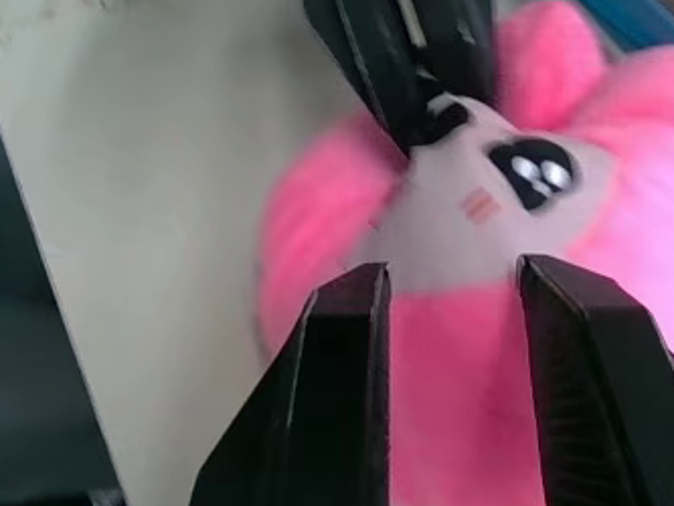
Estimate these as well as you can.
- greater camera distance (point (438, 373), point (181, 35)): Point (181, 35)
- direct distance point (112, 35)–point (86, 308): 79 millimetres
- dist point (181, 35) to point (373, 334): 163 millimetres
